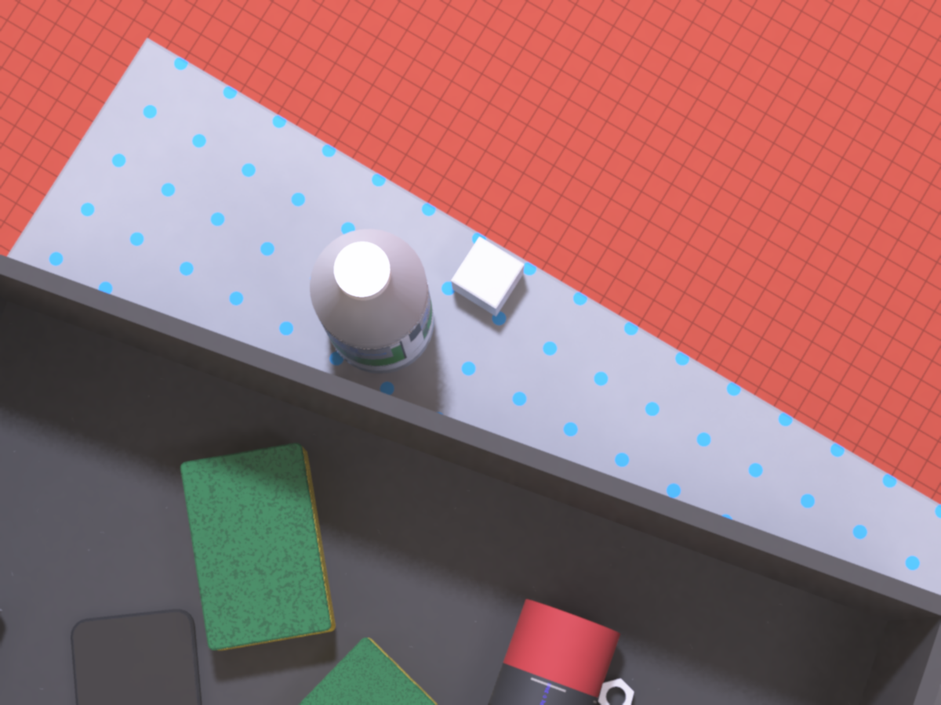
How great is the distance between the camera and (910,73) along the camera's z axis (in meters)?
2.307

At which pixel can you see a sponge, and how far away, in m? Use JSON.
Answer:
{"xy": [257, 547], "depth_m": 1.278}

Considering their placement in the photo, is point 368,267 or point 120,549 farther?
point 120,549

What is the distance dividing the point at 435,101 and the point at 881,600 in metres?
1.229

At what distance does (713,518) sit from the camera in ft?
3.771

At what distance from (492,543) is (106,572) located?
0.238 meters

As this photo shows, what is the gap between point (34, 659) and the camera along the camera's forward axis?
1310mm

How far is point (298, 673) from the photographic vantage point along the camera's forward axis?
1.306 meters

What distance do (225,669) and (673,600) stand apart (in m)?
0.277

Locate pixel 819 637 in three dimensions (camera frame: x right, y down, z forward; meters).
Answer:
(0.213, 0.174, 1.305)

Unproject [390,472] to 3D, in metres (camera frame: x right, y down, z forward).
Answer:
(-0.049, 0.074, 1.323)

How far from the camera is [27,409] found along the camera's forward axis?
133.2cm

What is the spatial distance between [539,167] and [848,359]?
387 millimetres

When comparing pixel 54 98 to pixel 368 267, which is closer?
pixel 368 267

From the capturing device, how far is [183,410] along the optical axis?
1.330 m

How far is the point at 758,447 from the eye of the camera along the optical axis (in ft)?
4.346

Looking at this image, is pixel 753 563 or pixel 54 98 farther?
pixel 54 98

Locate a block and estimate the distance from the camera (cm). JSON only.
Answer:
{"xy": [487, 276], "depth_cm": 130.9}

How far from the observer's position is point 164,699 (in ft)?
4.256
